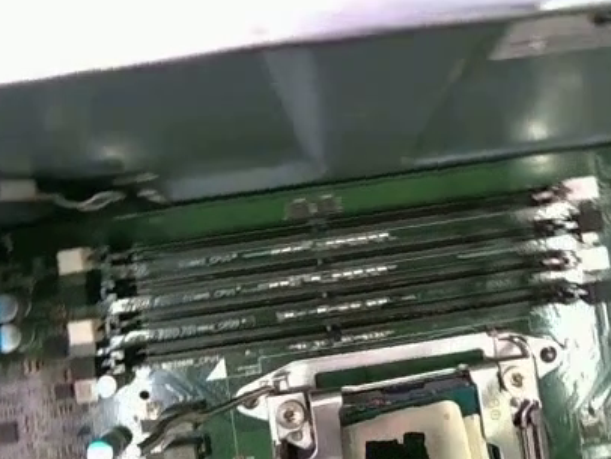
Check whether the distance from the camera to the surface at (15, 342) is below 14 centimeters. Write 1 for yes and 0 for no. Answer: 0
The surface at (392, 173) is how far from the camera? Round it. Answer: 19 centimeters
What's the difference between how far the surface at (51, 256) is and how far the surface at (467, 133) is from the camera? Round it. Answer: 5 centimeters
Tell me the distance from the viewpoint to the surface at (62, 456). Round it. Answer: 19 centimeters
Checking: how far is the surface at (86, 306) from my camera right now? Round it. Answer: 17 centimeters
Need depth of the surface at (18, 389) from the camera. Round it. Answer: 19 centimeters
